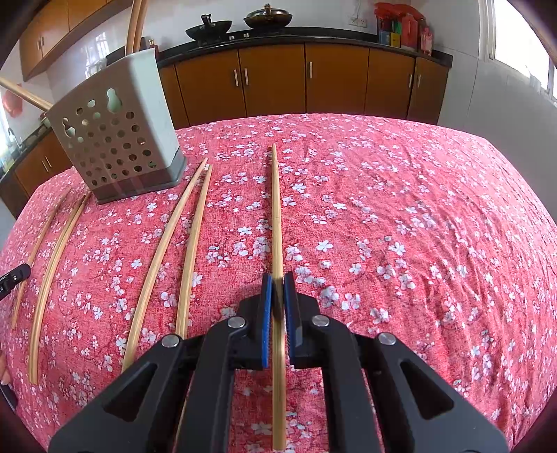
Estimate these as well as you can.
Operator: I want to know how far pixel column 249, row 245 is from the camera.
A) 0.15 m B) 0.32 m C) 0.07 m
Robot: A) 0.15 m
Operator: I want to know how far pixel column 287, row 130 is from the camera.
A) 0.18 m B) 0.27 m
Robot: B) 0.27 m
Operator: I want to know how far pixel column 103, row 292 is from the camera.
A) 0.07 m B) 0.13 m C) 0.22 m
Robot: B) 0.13 m
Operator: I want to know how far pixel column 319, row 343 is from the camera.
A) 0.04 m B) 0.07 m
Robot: B) 0.07 m
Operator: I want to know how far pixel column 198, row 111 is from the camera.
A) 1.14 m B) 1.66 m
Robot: A) 1.14 m
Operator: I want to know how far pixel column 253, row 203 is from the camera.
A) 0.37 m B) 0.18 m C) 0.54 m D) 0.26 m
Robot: B) 0.18 m
